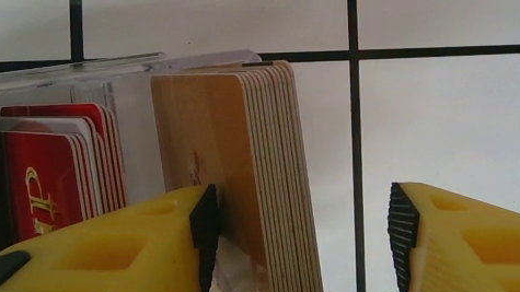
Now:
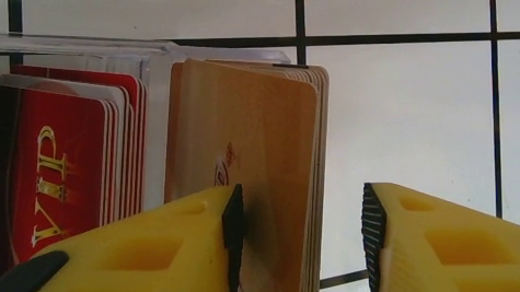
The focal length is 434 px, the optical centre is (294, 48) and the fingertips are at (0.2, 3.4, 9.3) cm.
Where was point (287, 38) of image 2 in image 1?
[339, 52]
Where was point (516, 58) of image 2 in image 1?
out of view
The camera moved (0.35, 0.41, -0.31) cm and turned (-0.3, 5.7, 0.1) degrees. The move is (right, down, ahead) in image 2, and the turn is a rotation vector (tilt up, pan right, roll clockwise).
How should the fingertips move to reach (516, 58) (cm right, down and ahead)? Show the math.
In image 1: out of view, so can't triangulate
Estimated depth ≈ 21.3 cm
Right of the camera = (x - centre x) · depth / focal length = (516 - 294) · 21.3 / 434 = 10.9 cm
Down from the camera = (y - centre y) · depth / focal length = (58 - 48) · 21.3 / 434 = 0.5 cm
Offset = (right, down, depth) - fingertips = (10.9, 0.5, 21.3) - (0.2, 3.4, 9.3) = (10.7, -2.9, 12.0) cm
If I closed now, would that point be between the fingertips? no
